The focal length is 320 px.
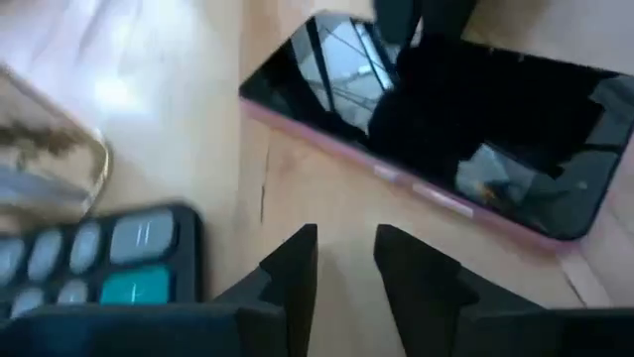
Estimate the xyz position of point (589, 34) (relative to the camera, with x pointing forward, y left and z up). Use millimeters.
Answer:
(122, -105, 56)

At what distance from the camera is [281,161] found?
127 millimetres

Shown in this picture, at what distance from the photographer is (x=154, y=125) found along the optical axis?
0.517 feet

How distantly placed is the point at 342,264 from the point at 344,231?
1.1 centimetres

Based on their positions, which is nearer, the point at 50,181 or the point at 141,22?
the point at 50,181

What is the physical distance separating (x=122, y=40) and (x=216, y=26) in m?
0.07

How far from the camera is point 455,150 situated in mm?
104

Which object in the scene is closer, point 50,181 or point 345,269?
point 345,269

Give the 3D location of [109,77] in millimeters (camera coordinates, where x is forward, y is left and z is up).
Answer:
(189, 122, 59)

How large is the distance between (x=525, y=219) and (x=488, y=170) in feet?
0.06

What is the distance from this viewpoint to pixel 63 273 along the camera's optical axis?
10.6cm

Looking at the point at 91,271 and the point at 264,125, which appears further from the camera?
the point at 264,125

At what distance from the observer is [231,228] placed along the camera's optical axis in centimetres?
11.8

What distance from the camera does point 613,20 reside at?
0.402 ft

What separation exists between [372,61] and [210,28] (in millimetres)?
108

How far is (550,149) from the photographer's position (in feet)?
0.32

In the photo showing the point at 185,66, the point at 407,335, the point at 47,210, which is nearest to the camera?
the point at 407,335

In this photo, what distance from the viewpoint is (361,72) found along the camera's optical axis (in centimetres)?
13.2

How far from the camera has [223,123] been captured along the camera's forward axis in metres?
0.15

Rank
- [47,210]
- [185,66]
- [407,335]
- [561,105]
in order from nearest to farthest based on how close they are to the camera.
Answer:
1. [407,335]
2. [561,105]
3. [47,210]
4. [185,66]

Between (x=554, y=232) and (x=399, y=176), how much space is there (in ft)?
0.15

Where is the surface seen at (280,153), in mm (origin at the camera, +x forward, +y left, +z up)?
(129, 15, 10)

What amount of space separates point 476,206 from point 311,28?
114 millimetres
